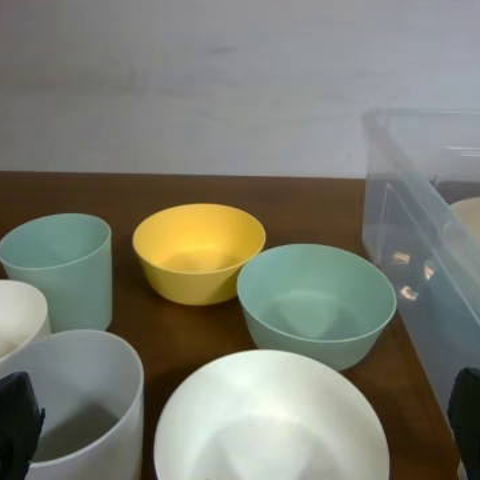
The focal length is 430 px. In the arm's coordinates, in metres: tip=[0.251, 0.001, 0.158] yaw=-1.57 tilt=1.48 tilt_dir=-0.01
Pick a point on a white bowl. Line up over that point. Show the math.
White bowl: at (267, 419)
Spot straight below the gripper: below the image
Gap right in the image ≈ 0.016 m
Gap up in the image ≈ 0.112 m
Image right, in the arm's axes = (cos(yaw), sin(yaw)) = (cos(-1.57), sin(-1.57)) = (0.001, -1.000)
Image up, in the arm's axes = (-sin(yaw), cos(yaw)) = (1.000, 0.001)
Move = gap right × image right + gap up × image up = 0.016 × (0.001, -1.000) + 0.112 × (1.000, 0.001) = (0.112, -0.016) m
New position = tip + move = (0.251, 0.001) + (0.112, -0.016) = (0.363, -0.015) m
Distance to move = √(0.112² + (-0.016)²) = 0.113 m
Lined up before moving (within 0.02 m)? 0.113 ≥ 0.02, so no
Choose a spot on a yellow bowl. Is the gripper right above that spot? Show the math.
Yellow bowl: at (199, 239)
Spot straight below the gripper: below the image
Gap right in the image ≈ -0.047 m
Gap up in the image ≈ 0.319 m
Image right, in the arm's axes = (cos(yaw), sin(yaw)) = (cos(-1.57), sin(-1.57)) = (0.001, -1.000)
Image up, in the arm's axes = (-sin(yaw), cos(yaw)) = (1.000, 0.001)
Move = gap right × image right + gap up × image up = -0.047 × (0.001, -1.000) + 0.319 × (1.000, 0.001) = (0.319, 0.047) m
New position = tip + move = (0.251, 0.001) + (0.319, 0.047) = (0.570, 0.048) m
Distance to move = √(0.319² + 0.047²) = 0.322 m
Lined up (within 0.02 m)? 0.322 ≥ 0.02, so no
